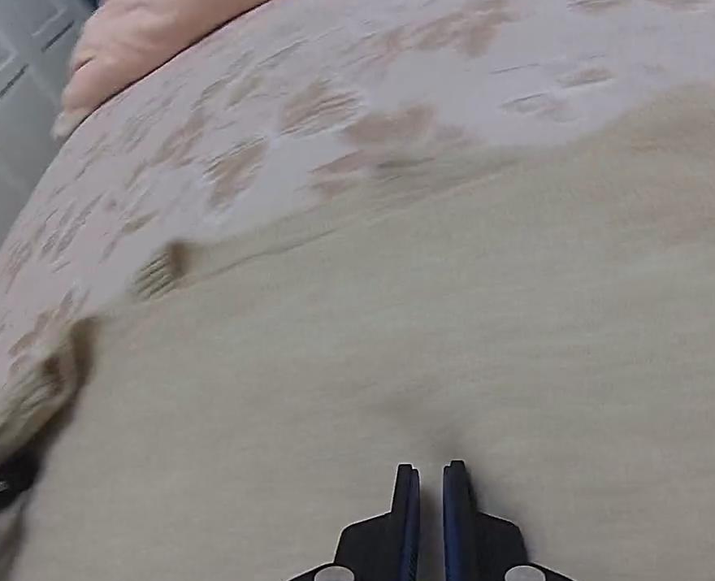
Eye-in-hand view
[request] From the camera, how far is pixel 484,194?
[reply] Roughly 196 millimeters from the viewpoint.
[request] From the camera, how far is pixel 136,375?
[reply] Roughly 240 millimeters from the viewpoint.
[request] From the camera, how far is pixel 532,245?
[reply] Roughly 170 millimeters from the viewpoint.
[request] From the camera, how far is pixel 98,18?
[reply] Roughly 875 millimeters from the viewpoint.
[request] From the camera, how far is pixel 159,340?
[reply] Roughly 245 millimeters from the viewpoint.
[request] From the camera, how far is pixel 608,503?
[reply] Roughly 108 millimeters from the viewpoint.
